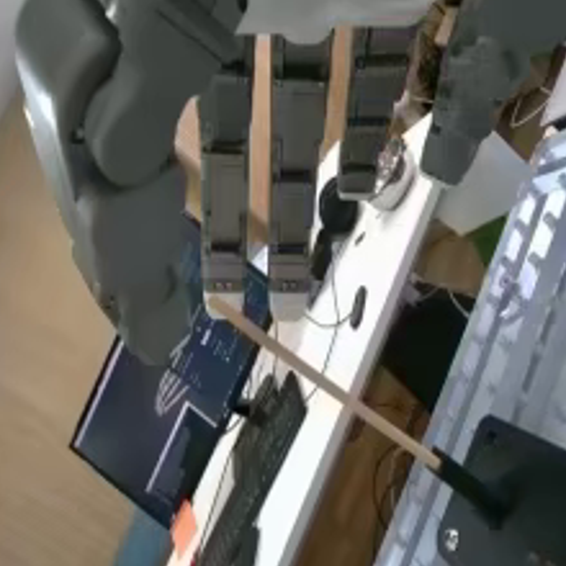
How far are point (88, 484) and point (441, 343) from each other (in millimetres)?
2507

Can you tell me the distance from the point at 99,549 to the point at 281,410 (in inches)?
93.27

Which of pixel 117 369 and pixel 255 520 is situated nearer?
pixel 255 520

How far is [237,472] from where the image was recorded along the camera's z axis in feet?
2.77

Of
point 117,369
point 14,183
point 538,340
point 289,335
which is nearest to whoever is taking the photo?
point 538,340

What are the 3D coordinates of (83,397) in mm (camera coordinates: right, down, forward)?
(-1359, 589, 2403)

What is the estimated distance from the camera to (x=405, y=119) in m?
2.51

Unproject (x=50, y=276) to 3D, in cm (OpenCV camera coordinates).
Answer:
(-157.3, -3.3, 238.0)

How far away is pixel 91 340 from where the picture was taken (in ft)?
7.94

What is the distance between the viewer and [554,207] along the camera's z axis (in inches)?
9.81

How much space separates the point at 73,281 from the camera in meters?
2.40

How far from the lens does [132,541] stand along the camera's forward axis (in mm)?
2163

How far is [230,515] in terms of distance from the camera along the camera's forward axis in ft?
2.50

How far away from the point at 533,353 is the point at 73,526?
292.2cm

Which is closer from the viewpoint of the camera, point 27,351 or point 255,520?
point 255,520

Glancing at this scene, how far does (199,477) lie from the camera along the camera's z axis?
2.889 feet

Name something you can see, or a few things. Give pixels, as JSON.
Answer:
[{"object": "wooden chopstick", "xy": [335, 389]}]

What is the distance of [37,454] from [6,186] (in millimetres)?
1355
